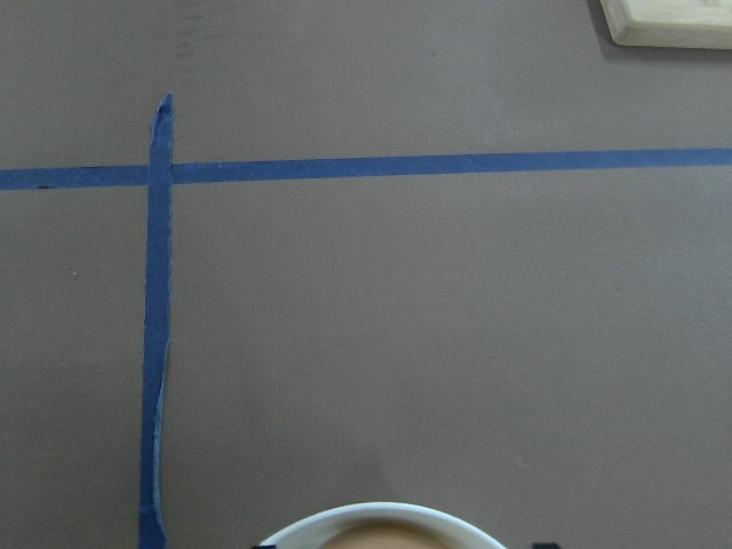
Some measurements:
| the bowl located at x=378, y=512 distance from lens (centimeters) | 17 |
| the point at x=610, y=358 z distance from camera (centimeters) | 23 |
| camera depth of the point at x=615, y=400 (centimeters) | 23 |
